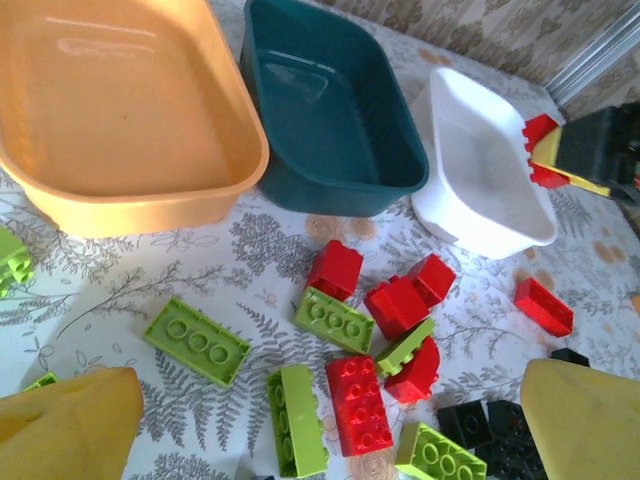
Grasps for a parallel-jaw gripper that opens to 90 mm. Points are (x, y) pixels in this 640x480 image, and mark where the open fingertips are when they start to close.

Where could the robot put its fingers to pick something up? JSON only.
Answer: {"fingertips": [[171, 382], [218, 311]]}

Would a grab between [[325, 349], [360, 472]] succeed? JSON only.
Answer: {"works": true}

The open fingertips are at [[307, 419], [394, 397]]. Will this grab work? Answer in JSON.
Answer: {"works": false, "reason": "blocked"}

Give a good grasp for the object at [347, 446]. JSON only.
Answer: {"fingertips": [[345, 352], [362, 465]]}

